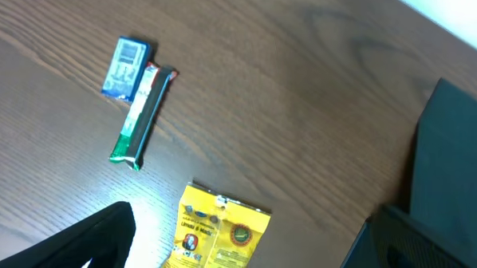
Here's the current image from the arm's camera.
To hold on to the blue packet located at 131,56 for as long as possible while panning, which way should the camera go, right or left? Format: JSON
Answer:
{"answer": "left"}
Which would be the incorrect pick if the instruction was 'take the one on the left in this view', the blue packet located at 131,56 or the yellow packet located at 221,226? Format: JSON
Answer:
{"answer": "the yellow packet"}
